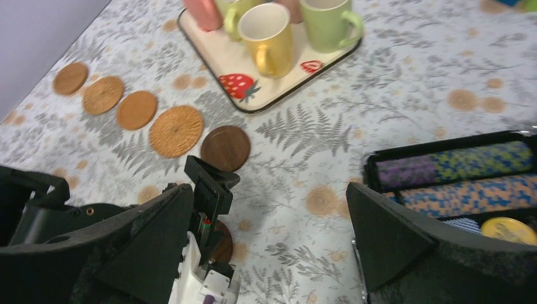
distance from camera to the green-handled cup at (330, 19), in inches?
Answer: 16.5
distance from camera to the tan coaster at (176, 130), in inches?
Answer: 19.8
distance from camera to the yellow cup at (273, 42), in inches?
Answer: 16.2
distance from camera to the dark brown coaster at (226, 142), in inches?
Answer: 18.4
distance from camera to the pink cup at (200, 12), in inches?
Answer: 21.1
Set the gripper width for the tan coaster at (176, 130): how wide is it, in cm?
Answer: 10.5
